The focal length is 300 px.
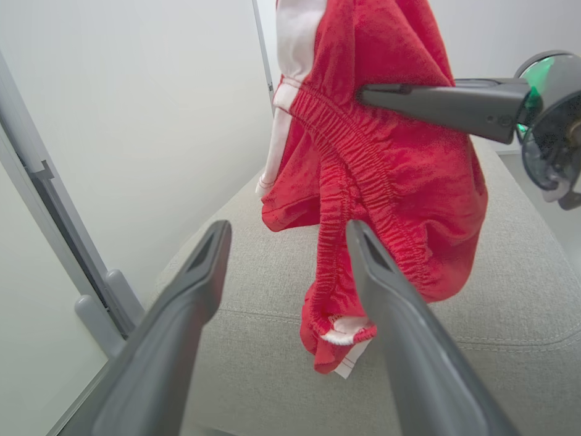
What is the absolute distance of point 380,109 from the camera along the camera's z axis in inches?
6.34

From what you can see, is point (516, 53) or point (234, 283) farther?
point (516, 53)

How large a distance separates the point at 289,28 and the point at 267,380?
1.122 feet

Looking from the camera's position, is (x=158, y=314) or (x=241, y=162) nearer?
(x=158, y=314)

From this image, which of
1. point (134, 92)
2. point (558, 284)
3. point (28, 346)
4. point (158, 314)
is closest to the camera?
point (158, 314)

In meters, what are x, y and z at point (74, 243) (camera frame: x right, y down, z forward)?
(-0.422, 0.049, 0.587)

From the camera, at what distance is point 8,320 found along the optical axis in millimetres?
477

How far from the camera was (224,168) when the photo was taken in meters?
1.062

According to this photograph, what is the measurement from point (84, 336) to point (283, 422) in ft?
1.528

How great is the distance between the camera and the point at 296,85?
0.523ft

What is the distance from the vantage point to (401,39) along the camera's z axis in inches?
5.56

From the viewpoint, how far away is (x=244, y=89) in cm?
116.6

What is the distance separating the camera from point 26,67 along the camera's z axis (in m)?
0.490

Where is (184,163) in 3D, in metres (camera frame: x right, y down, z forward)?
(-0.305, -0.157, 0.869)

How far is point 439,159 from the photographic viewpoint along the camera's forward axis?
0.156 meters

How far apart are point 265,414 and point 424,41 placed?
16.37 inches

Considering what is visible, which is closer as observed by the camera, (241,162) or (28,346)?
(28,346)

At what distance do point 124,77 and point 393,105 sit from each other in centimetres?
72.1

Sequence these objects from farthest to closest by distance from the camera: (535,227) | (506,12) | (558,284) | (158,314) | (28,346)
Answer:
1. (506,12)
2. (28,346)
3. (535,227)
4. (558,284)
5. (158,314)

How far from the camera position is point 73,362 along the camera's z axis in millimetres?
580

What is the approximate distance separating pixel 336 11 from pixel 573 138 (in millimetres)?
117

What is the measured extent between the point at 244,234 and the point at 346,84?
0.329m

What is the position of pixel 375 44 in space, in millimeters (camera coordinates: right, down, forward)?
(43, -87, 145)
